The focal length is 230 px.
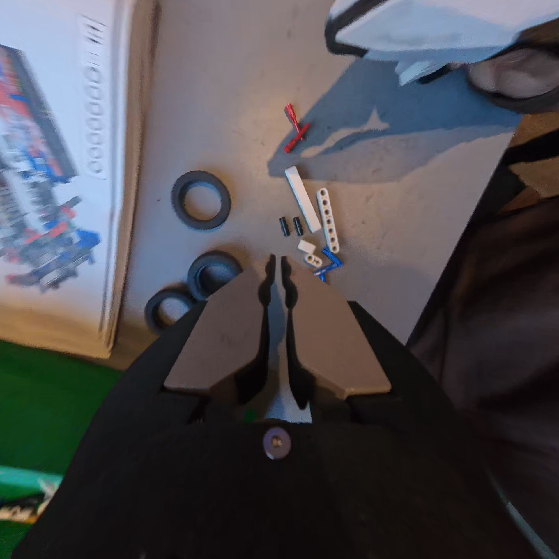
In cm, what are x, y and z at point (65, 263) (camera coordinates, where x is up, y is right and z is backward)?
(1.2, -15.7, -17.2)

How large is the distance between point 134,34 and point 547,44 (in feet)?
0.638

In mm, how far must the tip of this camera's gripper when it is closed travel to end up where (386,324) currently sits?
157

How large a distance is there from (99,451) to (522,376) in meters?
0.336

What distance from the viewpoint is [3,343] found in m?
0.186

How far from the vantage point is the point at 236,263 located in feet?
0.614

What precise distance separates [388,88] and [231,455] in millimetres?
253

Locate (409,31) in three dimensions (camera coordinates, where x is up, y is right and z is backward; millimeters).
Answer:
(89, 46, -84)

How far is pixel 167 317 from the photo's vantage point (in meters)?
0.208

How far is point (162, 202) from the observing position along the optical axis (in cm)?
18.4

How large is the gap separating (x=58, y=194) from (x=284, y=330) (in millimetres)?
199

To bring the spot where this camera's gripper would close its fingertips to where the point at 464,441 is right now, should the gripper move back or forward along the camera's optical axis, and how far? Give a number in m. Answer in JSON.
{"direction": "back", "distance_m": 0.099}

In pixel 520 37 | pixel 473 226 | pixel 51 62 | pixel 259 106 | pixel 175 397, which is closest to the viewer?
pixel 175 397

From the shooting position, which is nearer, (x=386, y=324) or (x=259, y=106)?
(x=259, y=106)

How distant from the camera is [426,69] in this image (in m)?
0.116

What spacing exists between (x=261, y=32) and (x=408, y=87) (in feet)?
0.396

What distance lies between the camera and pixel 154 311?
196 mm

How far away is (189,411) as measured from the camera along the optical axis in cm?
5.9

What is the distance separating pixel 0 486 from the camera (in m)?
0.221

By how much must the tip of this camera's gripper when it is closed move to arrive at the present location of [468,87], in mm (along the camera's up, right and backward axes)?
(145, 158, -43)

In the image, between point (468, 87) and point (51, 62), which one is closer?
point (51, 62)

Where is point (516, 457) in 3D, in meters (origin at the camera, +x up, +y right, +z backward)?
(-0.168, 0.224, -0.221)

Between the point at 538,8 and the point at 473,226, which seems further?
the point at 473,226

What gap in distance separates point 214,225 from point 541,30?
179 millimetres

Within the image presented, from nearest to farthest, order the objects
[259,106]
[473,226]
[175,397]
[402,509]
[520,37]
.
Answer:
[402,509] < [175,397] < [520,37] < [259,106] < [473,226]

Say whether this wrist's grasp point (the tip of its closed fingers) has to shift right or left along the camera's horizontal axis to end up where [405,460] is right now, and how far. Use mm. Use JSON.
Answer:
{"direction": "right", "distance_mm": 26}

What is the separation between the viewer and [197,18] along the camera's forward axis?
15.8 centimetres
